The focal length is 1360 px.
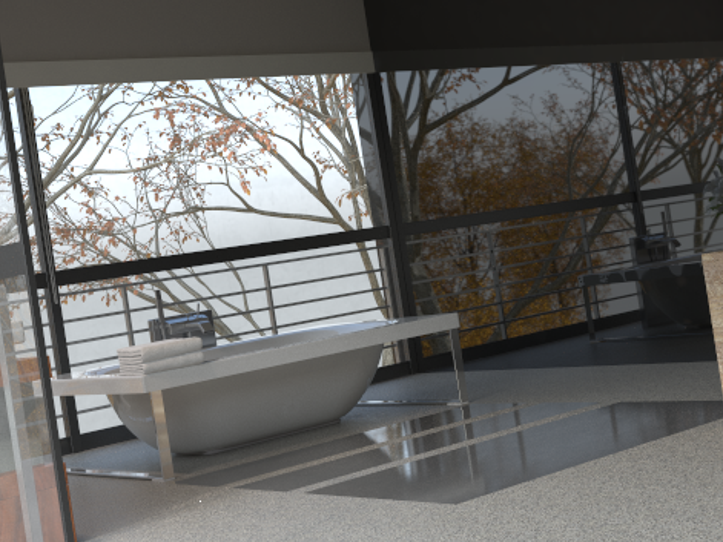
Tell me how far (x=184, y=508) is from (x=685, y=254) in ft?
11.5

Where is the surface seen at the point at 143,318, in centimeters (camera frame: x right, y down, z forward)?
(-155, 34, 990)

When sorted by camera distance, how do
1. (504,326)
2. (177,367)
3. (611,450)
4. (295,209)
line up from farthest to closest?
1. (295,209)
2. (504,326)
3. (177,367)
4. (611,450)

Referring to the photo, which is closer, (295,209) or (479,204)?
(479,204)

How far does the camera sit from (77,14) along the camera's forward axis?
8415mm

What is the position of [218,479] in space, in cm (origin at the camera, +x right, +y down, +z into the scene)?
(-64, 94, 621)

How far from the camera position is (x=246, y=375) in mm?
6960

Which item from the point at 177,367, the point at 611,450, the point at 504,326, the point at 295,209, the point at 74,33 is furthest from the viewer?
the point at 295,209

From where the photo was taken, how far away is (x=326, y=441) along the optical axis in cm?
691

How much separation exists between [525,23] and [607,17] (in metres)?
0.69

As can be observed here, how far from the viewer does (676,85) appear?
7.59m

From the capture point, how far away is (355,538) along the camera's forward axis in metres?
4.44

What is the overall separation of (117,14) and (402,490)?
4.51 m

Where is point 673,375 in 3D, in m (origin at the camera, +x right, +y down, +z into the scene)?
(1.69, 0.57, 7.30)

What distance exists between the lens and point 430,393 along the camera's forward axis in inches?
328

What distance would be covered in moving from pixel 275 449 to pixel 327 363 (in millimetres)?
588

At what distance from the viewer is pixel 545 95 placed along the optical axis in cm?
841

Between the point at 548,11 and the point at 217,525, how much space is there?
4.44 m

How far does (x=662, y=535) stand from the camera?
3781 millimetres

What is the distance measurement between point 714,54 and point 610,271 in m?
1.52

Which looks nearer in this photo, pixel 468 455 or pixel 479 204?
pixel 468 455

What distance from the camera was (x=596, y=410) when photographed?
6.44 metres

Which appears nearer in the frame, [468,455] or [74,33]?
[468,455]
